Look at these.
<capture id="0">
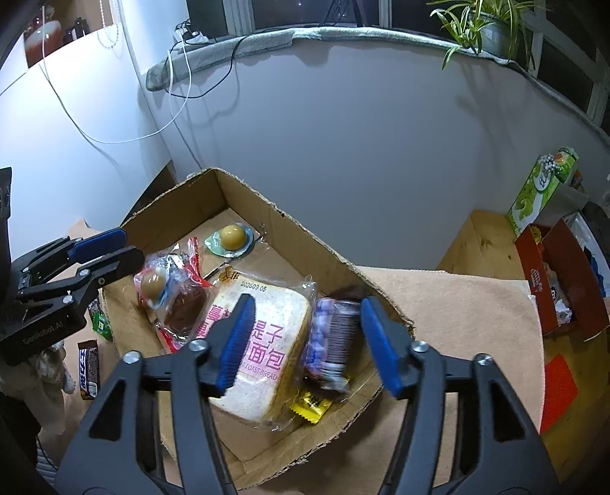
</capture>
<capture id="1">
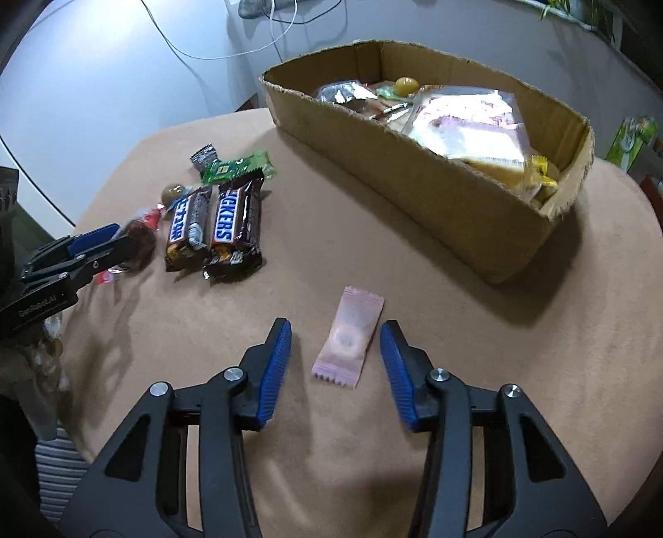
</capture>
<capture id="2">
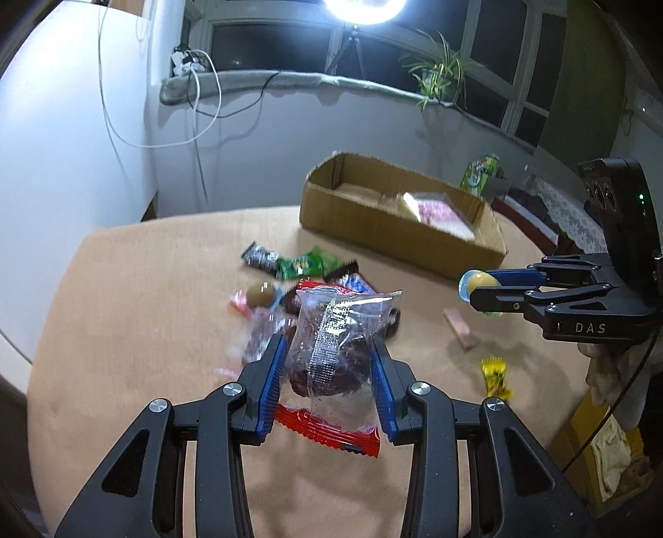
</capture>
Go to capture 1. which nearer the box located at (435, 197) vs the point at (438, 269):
The box located at (435, 197).
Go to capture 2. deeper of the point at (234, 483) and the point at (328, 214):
The point at (328, 214).
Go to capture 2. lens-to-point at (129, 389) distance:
14.0 cm.
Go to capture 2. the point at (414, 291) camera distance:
26.9 cm.
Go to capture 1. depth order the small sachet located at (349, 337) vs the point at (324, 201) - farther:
The point at (324, 201).
